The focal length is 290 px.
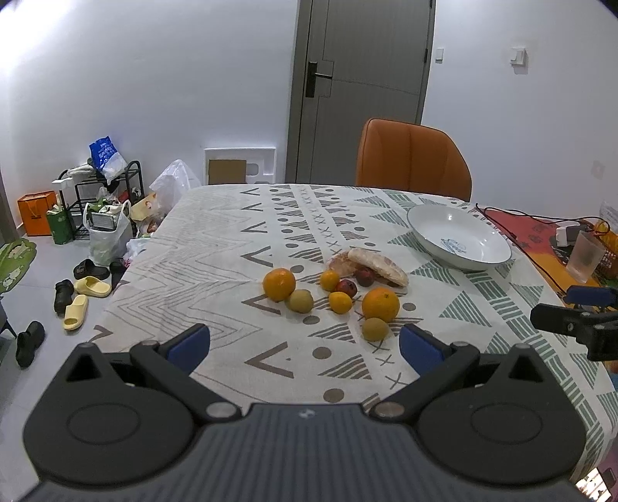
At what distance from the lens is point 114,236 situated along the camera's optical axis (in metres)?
1.394

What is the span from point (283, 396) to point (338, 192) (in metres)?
0.491

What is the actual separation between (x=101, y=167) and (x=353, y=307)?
180.0 cm

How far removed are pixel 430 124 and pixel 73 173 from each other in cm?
236.8

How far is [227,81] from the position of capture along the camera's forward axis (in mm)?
1440

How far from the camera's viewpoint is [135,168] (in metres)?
1.599

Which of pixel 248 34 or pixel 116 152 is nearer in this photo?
pixel 248 34

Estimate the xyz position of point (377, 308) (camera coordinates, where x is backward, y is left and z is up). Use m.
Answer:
(-0.298, -0.076, -0.054)

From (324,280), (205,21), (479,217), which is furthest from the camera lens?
(205,21)

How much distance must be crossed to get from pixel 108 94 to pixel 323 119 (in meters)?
1.452

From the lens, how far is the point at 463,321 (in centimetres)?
31.9

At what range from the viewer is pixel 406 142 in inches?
34.86

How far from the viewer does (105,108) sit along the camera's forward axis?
1.354m

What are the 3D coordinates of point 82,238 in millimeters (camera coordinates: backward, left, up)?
(-1621, 1635, 144)

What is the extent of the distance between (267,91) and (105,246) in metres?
1.337

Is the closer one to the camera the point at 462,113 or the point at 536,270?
the point at 536,270

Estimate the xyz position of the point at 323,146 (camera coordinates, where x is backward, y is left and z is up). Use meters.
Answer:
(-1.742, -0.111, 0.714)

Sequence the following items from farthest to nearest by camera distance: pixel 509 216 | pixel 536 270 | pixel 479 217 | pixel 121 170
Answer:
pixel 121 170 > pixel 509 216 > pixel 479 217 > pixel 536 270

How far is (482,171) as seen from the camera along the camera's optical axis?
3.908 ft

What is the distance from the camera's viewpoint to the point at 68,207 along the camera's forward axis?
1515mm

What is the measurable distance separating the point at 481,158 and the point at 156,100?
1888 millimetres

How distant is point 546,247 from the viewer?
552 millimetres

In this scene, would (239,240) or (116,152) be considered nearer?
(239,240)
